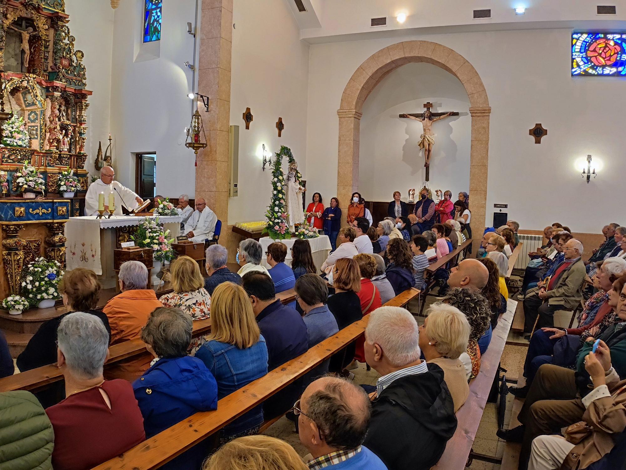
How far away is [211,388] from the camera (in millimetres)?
2227

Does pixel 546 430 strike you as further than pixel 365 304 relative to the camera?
No

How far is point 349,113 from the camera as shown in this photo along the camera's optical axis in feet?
38.8

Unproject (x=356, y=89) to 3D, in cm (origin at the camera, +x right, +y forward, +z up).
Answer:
(99, 1174, 332)

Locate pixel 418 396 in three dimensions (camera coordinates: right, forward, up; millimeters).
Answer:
(410, 1988, -626)

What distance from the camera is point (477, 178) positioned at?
35.9 feet

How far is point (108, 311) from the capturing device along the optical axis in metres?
3.20

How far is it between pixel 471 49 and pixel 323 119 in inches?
140

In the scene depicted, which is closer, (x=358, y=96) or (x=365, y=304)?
(x=365, y=304)

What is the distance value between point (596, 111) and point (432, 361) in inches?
380

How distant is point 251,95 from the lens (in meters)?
9.73

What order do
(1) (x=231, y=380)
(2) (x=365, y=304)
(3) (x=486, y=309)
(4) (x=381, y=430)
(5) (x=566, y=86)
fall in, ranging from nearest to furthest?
(4) (x=381, y=430), (1) (x=231, y=380), (3) (x=486, y=309), (2) (x=365, y=304), (5) (x=566, y=86)

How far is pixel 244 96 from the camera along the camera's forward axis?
955cm

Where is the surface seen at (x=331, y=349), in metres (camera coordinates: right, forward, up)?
(0.12, 3.16, -0.70)

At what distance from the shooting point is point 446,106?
43.1 ft

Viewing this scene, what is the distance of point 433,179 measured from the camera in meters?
13.3

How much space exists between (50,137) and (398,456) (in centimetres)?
1036

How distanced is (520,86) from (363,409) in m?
10.6

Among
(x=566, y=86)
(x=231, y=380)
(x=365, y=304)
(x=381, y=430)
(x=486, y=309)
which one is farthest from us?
(x=566, y=86)

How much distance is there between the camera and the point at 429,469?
6.81ft

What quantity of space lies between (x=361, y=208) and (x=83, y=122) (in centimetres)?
621

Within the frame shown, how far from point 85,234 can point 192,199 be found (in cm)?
348

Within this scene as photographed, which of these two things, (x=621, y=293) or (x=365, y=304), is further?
(x=365, y=304)
